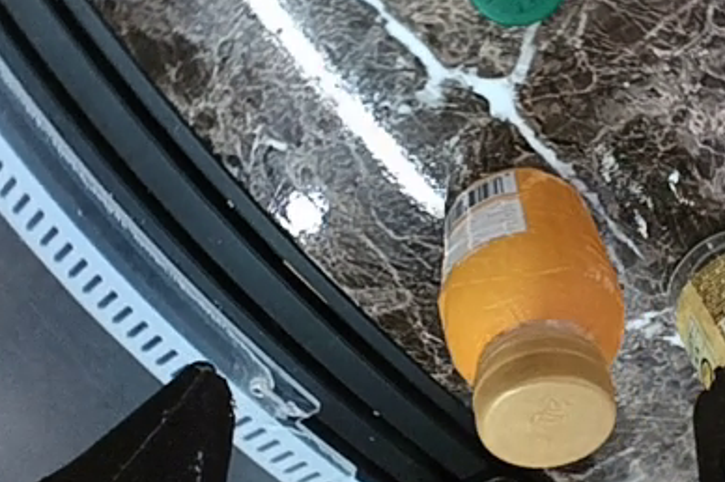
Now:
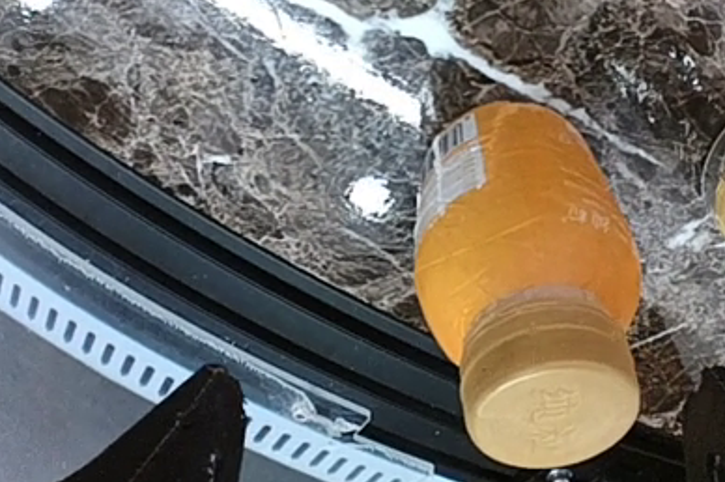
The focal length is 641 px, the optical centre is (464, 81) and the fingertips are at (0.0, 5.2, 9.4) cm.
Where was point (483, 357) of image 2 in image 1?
[507, 362]
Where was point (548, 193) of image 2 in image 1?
[576, 251]
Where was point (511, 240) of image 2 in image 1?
[545, 279]
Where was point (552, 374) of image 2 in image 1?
[563, 387]
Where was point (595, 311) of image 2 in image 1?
[596, 348]
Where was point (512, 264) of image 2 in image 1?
[541, 298]
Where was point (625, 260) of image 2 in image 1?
[617, 319]
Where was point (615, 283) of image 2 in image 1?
[609, 334]
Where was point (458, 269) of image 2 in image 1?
[493, 292]
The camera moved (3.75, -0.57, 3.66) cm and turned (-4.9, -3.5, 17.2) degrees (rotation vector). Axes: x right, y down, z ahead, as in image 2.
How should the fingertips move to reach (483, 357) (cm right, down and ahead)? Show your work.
Same point in image 1: (507, 362)
Lens distortion: noticeable, but triangulation still works here
Corrected for the turn = (507, 362) rotated by (4.9, 3.5, -17.2) degrees = (616, 272)
Shift in x = 616 - 483 = 133 px
Pixels from centre = 616 - 464 = 152 px
Depth = (focal length * move right - pixels from centre * move ahead) / shift = (641 * 3.75 - 152 * 3.66) / 133 = (2403.75 - 556.32) / 133 = 1847.43 / 133 = 13.9 cm
Right of the camera ~ 0.4 cm
Down from the camera ~ 6.3 cm
Offset = (right, down, depth) - fingertips = (0.4, 6.3, 13.9) - (0.0, 5.2, 9.4) = (0.4, 1.1, 4.5) cm
Between the fingers? no
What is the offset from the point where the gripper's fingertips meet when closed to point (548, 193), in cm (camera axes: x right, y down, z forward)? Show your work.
Same point in image 1: (576, 251)
Lens distortion: small
Corrected for the turn = (576, 251) rotated by (4.9, 3.5, -17.2) degrees = (651, 150)
Shift in x = 651 - 548 = 103 px
Pixels from centre = 651 - 464 = 187 px
Depth = (focal length * move right - pixels from centre * move ahead) / shift = (641 * 3.75 - 187 * 3.66) / 103 = (2403.75 - 684.42) / 103 = 1719.33 / 103 = 16.7 cm
Right of the camera = (x - centre x) * depth / focal length = (548 - 464) * 16.7 / 641 = 2.2 cm
Down from the camera = (y - centre y) * depth / focal length = (193 - 81) * 16.7 / 641 = 2.9 cm
Offset = (right, down, depth) - fingertips = (2.2, 2.9, 16.7) - (0.0, 5.2, 9.4) = (2.2, -2.3, 7.3) cm
Between the fingers? no
